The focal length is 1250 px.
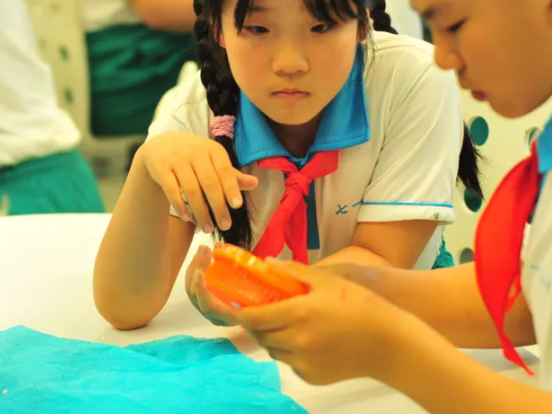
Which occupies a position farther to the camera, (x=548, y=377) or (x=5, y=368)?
(x=5, y=368)

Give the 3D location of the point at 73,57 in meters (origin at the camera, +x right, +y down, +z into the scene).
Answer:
(-0.50, -0.37, 3.10)

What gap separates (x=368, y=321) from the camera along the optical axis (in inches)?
40.5

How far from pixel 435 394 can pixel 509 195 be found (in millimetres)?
221

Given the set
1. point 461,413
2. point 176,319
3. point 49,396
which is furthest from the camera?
point 176,319

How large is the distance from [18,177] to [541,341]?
1752 millimetres

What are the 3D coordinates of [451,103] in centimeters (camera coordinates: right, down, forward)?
(21, -12, 151)

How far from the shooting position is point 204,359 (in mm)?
1298

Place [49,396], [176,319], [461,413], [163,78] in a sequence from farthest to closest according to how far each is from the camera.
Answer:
[163,78] → [176,319] → [49,396] → [461,413]

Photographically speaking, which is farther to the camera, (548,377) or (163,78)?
(163,78)

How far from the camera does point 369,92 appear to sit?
1478 mm

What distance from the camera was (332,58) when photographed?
1.35m

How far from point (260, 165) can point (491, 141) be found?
54 centimetres

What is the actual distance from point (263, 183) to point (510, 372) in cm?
41

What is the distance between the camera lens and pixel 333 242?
1529mm

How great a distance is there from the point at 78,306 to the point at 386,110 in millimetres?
429

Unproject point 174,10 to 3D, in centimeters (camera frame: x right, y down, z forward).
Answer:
(-25, -48, 307)

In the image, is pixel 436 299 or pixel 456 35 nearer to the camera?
pixel 456 35

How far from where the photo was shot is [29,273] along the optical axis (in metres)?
1.56

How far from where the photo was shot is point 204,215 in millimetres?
1285

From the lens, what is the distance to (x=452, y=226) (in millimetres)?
1936

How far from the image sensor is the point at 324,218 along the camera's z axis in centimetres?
151

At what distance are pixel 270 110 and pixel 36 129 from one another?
1.39 m
